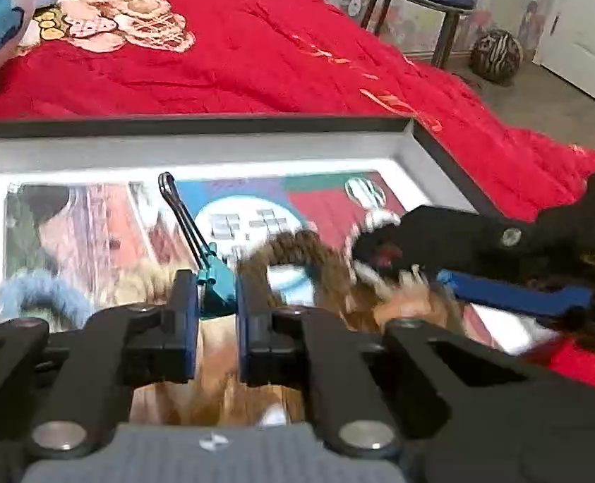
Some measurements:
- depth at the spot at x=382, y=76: 57.1 cm.
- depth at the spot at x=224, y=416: 19.8 cm.
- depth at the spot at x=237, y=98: 44.0 cm.
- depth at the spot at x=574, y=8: 246.2 cm.
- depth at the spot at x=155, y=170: 33.1 cm.
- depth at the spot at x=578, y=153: 52.1 cm.
